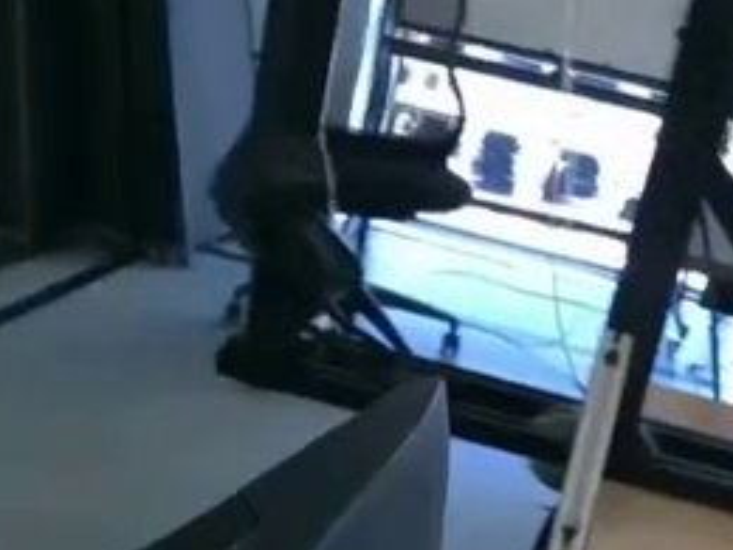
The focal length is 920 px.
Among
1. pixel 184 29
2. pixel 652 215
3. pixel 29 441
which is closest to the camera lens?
pixel 652 215

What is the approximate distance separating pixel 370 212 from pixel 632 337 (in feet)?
7.023

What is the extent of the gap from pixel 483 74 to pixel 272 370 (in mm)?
2687

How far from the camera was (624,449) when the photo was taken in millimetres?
620

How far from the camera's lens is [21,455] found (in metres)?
2.166

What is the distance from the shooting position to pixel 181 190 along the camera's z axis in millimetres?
3244

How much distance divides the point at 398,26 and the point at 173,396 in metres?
1.437

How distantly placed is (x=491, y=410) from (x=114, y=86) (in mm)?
2665

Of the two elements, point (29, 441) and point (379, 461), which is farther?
point (29, 441)

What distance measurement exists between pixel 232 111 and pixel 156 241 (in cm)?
54.3

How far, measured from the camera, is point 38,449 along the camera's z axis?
7.211ft

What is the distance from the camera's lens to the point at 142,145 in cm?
317.1

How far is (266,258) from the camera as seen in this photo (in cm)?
66.0

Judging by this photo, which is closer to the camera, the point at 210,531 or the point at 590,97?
the point at 210,531

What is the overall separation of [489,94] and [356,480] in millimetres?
3249

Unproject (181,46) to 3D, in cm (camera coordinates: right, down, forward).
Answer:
(-56.4, -72.8, 309.1)

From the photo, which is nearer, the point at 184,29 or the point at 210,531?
the point at 210,531

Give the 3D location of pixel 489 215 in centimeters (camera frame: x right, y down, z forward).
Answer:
(45.5, -21.8, 335.2)

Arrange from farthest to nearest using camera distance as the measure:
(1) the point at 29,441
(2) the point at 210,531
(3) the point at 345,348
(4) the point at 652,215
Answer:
(1) the point at 29,441 > (3) the point at 345,348 > (4) the point at 652,215 > (2) the point at 210,531

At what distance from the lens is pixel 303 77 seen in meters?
0.652

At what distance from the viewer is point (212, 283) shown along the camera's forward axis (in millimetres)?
3268

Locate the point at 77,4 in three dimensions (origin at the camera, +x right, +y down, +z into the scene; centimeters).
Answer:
(-85.1, -82.5, 301.5)

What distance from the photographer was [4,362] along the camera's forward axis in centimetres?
256.4
